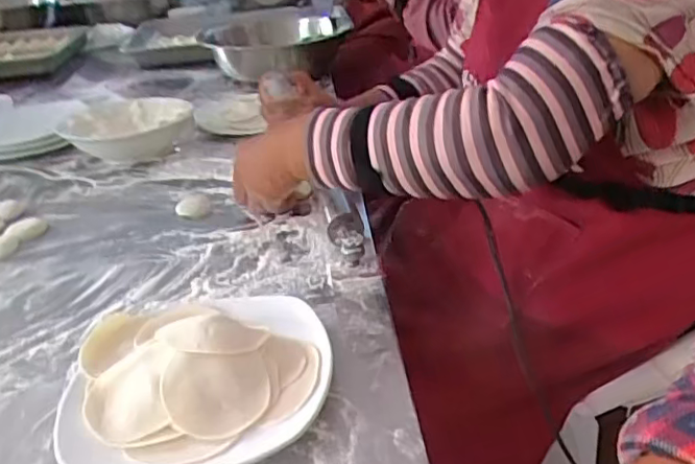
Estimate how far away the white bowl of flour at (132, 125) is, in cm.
92.4
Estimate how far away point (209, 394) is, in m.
0.413
